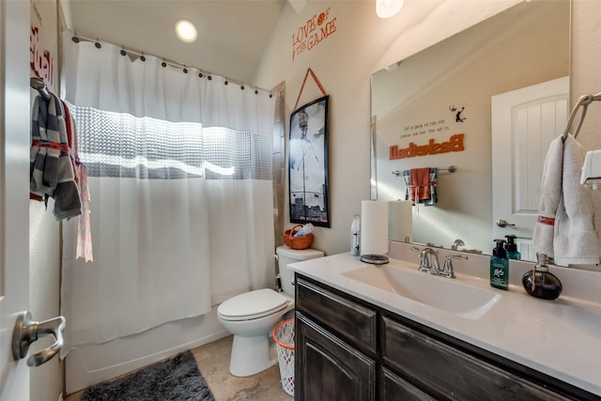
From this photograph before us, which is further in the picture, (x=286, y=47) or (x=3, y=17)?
(x=286, y=47)

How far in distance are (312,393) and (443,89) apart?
151cm

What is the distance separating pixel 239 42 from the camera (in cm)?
214

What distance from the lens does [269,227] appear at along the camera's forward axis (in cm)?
213

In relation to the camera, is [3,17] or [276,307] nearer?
[3,17]

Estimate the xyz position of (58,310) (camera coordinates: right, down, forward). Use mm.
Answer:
(-1364, 620, 1340)

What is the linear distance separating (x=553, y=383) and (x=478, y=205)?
690 mm

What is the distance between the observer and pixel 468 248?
1028 millimetres

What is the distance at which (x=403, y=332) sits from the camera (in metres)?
0.72

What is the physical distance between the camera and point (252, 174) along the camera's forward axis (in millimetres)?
2041

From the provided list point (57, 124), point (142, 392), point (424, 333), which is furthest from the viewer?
point (142, 392)

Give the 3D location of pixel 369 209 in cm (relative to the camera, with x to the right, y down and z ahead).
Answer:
(35, 5, 119)

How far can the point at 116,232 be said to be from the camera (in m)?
1.50

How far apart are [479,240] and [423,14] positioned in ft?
3.60

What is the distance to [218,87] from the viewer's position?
1.88 metres

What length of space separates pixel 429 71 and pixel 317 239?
123 cm

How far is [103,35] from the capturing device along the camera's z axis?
69.3 inches

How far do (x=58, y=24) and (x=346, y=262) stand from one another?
79.8 inches

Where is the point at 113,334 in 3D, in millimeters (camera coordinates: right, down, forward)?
(-1199, 859, 1520)

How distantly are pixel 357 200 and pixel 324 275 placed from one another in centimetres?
65

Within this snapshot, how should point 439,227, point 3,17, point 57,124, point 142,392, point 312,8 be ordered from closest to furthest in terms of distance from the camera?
1. point 3,17
2. point 57,124
3. point 439,227
4. point 142,392
5. point 312,8

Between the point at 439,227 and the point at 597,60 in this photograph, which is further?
the point at 439,227

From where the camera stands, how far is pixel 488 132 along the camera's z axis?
976 millimetres
